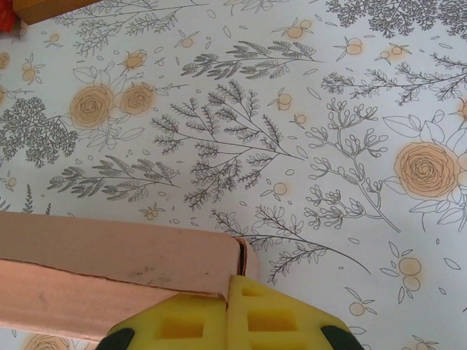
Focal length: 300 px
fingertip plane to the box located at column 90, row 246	11 mm
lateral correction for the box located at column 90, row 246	left by 45 mm
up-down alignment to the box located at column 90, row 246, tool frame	up by 10 mm
